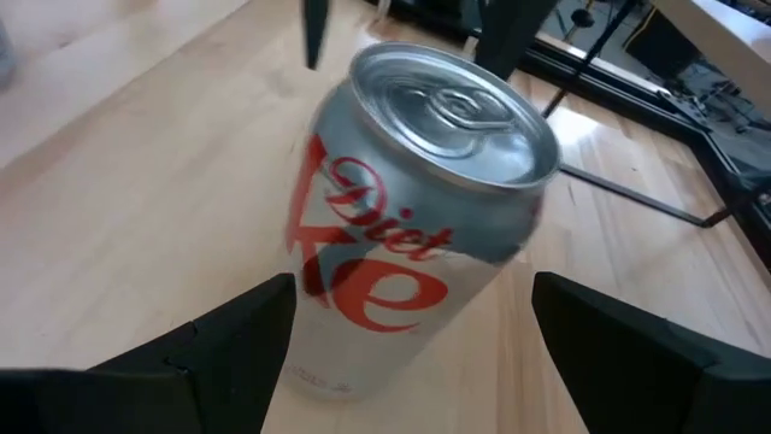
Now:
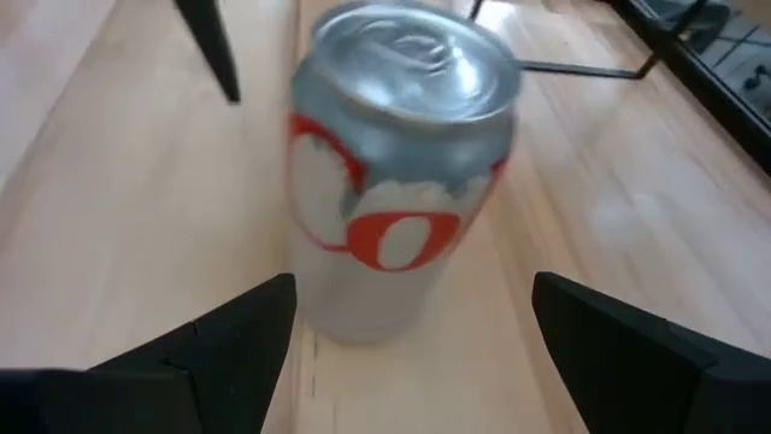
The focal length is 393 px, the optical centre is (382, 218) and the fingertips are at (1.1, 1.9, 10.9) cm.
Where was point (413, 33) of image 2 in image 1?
[462, 92]
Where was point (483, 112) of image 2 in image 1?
[511, 182]
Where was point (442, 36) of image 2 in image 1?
[490, 103]
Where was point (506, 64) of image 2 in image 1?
[548, 145]
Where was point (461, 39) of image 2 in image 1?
[510, 111]
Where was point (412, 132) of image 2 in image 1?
[435, 179]
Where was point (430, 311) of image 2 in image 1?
[403, 383]
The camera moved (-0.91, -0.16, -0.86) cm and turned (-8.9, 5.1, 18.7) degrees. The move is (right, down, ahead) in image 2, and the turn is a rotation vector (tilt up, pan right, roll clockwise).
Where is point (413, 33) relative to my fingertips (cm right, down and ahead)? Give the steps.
Match in image 1: (462, 92)
Lens distortion: small
With the camera's turn undone = (462, 92) rotated by (8.9, -5.1, -18.7) degrees = (374, 8)
Shift in x = 374 - 413 = -39 px
Pixels from centre = 374 - 382 = -8 px
Depth = (focal length * move right - pixels from centre * move ahead) / shift = (393 * (-0.91) - (-8) * (-0.86)) / (-39) = (-357.63 - 6.88) / (-39) = -364.51 / (-39) = 9.3 cm
Right of the camera = (x - centre x) * depth / focal length = (413 - 382) * 9.3 / 393 = 0.7 cm
Down from the camera = (y - centre y) * depth / focal length = (33 - 218) * 9.3 / 393 = -4.4 cm
Offset = (right, down, depth) - fingertips = (0.7, -4.4, 9.3) - (1.1, 1.9, 10.9) = (-0.4, -6.3, -1.6) cm
Is that point where the fingertips would close? no
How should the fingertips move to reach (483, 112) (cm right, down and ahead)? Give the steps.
Match in image 1: (511, 182)
Lens distortion: small
With the camera's turn undone = (511, 182) rotated by (8.9, -5.1, -18.7) degrees = (449, 87)
Shift in x = 449 - 483 = -34 px
Pixels from centre = 449 - 382 = 67 px
Depth = (focal length * move right - pixels from centre * move ahead) / shift = (393 * (-0.91) - 67 * (-0.86)) / (-34) = (-357.63 - (-57.62)) / (-34) = -300.01 / (-34) = 8.8 cm
Right of the camera = (x - centre x) * depth / focal length = (483 - 382) * 8.8 / 393 = 2.3 cm
Down from the camera = (y - centre y) * depth / focal length = (112 - 218) * 8.8 / 393 = -2.4 cm
Offset = (right, down, depth) - fingertips = (2.3, -2.4, 8.8) - (1.1, 1.9, 10.9) = (1.2, -4.3, -2.1) cm
Is that point where the fingertips would close? no
